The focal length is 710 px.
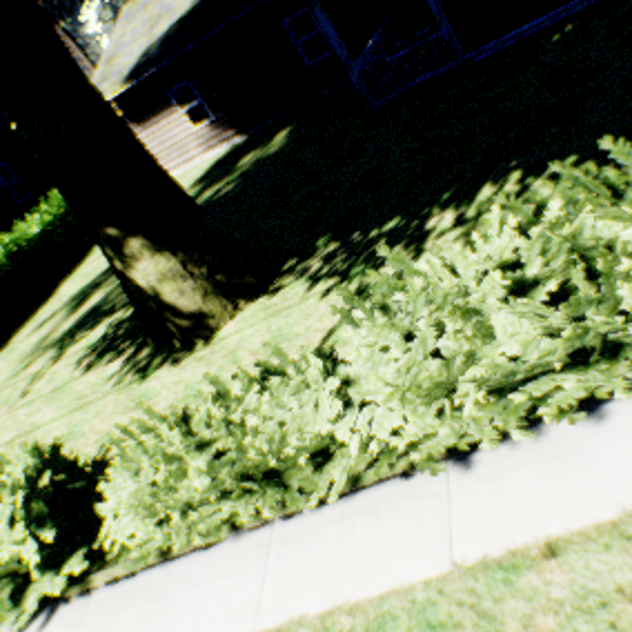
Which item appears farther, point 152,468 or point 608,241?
point 152,468

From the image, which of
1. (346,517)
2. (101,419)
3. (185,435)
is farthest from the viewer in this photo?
(101,419)

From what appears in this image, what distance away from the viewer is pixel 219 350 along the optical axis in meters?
11.1

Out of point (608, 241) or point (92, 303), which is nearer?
point (608, 241)

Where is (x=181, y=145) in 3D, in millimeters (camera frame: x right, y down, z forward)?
(-4801, -6141, 25741)

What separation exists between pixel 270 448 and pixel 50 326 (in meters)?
13.4

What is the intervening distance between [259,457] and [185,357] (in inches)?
200

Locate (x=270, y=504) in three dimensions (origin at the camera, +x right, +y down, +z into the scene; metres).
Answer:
(-0.41, 1.75, 6.72)

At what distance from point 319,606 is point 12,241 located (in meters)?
19.4

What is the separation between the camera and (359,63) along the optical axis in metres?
17.9

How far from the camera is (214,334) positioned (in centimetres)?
1170

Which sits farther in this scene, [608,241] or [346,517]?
[346,517]

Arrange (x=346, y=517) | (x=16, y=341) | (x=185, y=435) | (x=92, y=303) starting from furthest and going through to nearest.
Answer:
(x=16, y=341)
(x=92, y=303)
(x=185, y=435)
(x=346, y=517)

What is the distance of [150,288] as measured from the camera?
451 inches

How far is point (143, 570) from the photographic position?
24.1 ft

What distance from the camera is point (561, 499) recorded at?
16.7 feet

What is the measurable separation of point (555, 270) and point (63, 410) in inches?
384

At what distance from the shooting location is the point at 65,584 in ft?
24.8

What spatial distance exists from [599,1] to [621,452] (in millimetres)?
12996

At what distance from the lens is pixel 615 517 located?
15.5 ft

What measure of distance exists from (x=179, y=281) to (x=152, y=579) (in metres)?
5.34

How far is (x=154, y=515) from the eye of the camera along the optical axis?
24.2 ft

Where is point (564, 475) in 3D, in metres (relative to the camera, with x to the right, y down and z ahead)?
(1.86, 1.18, 5.25)
